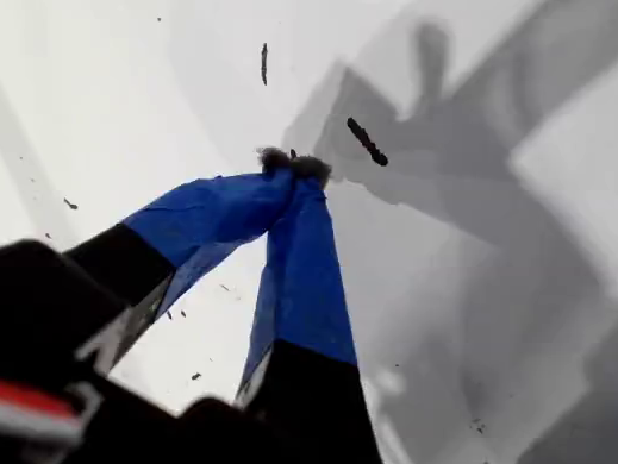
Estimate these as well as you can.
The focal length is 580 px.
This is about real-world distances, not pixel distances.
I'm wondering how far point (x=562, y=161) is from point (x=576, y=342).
4 centimetres or so.
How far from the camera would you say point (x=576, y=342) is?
Looks like 15 centimetres.
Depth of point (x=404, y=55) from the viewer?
Estimated at 15 centimetres.
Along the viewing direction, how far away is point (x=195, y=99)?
Point (x=195, y=99) sits about 20 centimetres away.
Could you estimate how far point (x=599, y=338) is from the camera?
Around 14 centimetres.
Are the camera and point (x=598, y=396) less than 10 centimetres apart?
no
